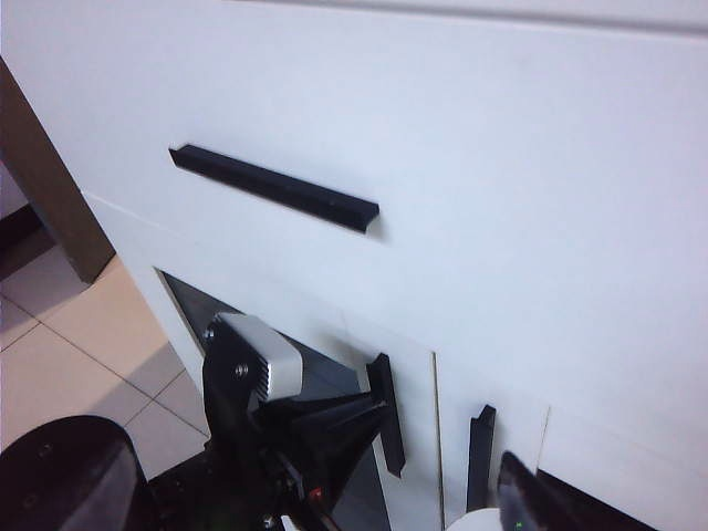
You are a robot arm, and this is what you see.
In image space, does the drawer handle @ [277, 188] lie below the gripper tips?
no

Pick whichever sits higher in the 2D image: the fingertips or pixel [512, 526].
the fingertips

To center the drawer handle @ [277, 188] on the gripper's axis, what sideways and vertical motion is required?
39 millimeters to the left / 24 millimeters down

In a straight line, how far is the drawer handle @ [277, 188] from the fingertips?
approximately 192 millimeters

